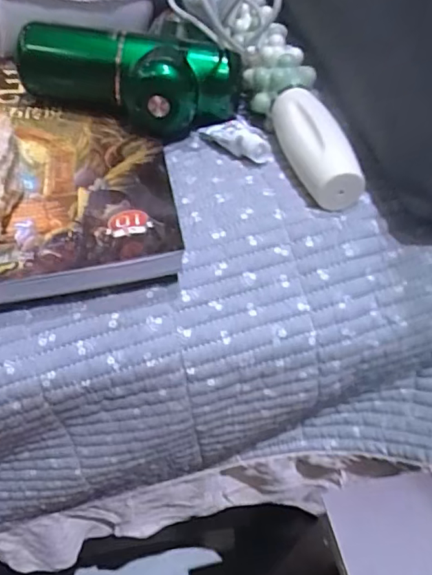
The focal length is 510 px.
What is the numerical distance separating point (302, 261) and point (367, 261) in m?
0.03

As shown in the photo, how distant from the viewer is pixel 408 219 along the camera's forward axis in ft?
0.84

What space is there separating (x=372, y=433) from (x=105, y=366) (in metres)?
0.17

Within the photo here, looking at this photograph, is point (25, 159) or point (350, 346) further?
point (25, 159)

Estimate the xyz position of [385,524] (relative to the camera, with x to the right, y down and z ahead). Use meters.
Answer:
(0.089, 0.125, 0.269)

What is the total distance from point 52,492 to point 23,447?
0.04 metres

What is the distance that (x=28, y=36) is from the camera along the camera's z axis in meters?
0.31

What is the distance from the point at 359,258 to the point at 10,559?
12.37 inches

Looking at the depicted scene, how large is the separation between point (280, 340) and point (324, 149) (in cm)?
9.7

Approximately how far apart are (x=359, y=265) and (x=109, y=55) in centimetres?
19.6

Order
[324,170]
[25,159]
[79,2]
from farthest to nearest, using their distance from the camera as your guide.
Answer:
[79,2]
[25,159]
[324,170]

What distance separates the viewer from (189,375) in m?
0.23

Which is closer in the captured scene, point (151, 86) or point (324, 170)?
point (324, 170)

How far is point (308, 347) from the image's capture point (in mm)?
240

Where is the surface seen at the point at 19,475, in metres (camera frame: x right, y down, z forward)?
(-0.108, 0.103, 0.282)

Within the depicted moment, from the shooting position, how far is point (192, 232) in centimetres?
25.1

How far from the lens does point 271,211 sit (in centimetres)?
25.7

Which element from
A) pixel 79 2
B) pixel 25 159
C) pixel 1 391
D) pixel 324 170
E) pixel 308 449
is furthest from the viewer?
pixel 79 2

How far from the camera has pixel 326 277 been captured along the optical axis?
0.24 meters

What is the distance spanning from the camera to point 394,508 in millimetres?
268

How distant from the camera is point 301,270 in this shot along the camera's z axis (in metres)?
0.25

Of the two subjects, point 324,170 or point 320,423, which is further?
point 320,423

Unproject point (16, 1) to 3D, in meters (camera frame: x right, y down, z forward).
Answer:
(-0.131, -0.188, 0.334)
